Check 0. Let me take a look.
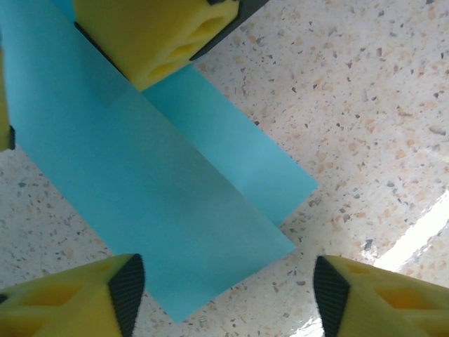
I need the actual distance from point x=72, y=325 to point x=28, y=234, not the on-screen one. 0.132 metres.
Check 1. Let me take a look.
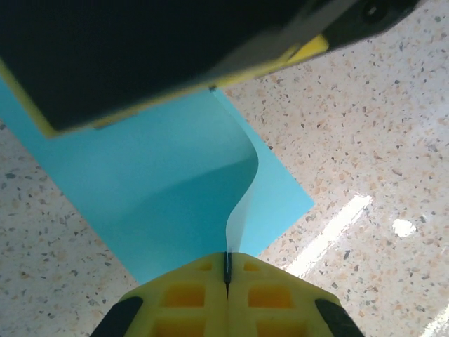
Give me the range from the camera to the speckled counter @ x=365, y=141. 0.154 metres.
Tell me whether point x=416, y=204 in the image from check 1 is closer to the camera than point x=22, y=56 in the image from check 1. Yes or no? No.
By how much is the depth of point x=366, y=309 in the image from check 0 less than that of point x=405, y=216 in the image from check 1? 0.093 metres.
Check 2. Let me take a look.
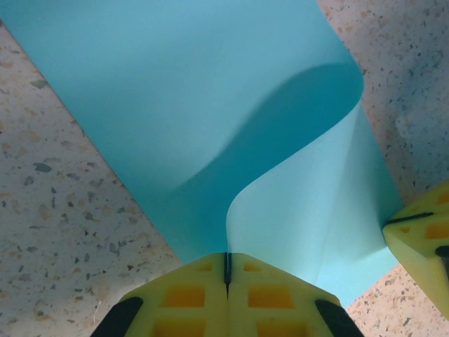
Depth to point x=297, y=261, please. 0.120 metres.
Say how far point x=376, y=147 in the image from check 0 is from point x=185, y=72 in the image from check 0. 0.094 metres.
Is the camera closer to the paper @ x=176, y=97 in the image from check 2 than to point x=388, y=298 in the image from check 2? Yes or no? Yes.
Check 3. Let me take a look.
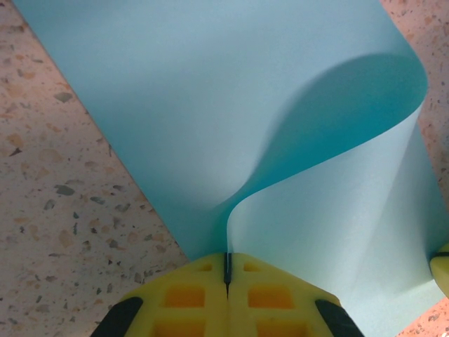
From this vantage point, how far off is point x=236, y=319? 0.056 metres.
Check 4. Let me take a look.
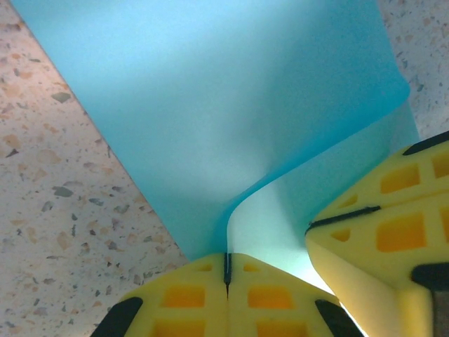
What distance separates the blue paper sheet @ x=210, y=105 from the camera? 0.084 metres.
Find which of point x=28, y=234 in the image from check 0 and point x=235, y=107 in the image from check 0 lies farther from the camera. Point x=28, y=234 in the image from check 0.
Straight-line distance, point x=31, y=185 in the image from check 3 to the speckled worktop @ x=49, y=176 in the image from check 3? 0.005 metres.
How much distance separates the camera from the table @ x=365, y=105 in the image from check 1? 0.155 metres.
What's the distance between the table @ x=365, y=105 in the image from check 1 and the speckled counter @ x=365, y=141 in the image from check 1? 0.020 metres.
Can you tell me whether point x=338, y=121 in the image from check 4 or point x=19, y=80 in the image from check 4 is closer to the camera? Point x=19, y=80 in the image from check 4.
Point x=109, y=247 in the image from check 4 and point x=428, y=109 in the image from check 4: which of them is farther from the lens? Point x=428, y=109 in the image from check 4.
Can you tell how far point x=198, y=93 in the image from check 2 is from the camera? 0.099 metres.
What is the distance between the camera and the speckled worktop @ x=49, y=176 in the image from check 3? 0.077 metres.
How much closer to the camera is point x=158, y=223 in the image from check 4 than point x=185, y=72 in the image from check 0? 0.047 metres.
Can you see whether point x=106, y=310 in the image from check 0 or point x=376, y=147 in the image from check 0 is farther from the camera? Point x=376, y=147 in the image from check 0.
